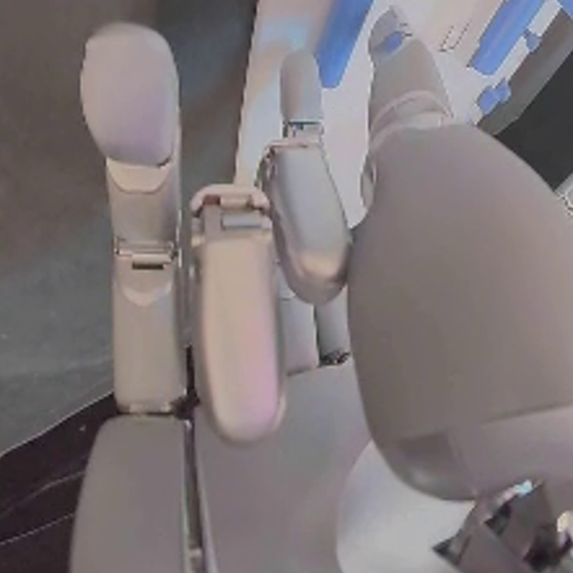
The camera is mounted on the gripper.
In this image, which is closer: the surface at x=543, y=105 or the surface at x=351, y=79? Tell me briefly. It's the surface at x=351, y=79.
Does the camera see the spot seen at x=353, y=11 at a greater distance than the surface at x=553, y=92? no
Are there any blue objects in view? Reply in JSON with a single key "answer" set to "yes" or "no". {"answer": "yes"}
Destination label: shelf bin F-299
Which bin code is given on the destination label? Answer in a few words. Bin F-299
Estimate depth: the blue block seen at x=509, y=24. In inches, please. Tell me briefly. Estimated at 5.5 inches.
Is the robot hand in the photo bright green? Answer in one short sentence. No, the robot hand is grey.
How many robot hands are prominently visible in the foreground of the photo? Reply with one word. One
